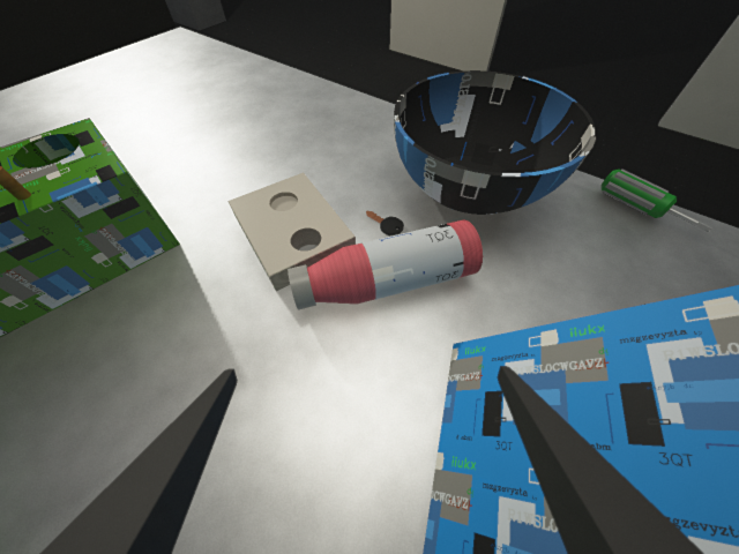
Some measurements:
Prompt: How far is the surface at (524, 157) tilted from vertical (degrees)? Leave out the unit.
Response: 41

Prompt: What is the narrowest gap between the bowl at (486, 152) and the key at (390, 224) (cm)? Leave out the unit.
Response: 3.2

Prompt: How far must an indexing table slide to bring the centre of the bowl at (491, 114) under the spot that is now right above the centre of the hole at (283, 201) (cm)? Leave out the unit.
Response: 18.1

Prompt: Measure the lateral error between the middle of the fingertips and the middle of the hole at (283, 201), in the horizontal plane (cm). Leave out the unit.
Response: 19.3

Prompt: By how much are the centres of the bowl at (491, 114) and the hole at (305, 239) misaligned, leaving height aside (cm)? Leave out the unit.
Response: 17.5

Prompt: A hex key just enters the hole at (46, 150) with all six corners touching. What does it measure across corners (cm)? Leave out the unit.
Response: 4.3

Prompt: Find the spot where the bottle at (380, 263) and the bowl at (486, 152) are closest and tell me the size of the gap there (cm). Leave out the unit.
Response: 1.5

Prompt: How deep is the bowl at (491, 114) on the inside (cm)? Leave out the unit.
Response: 6.8

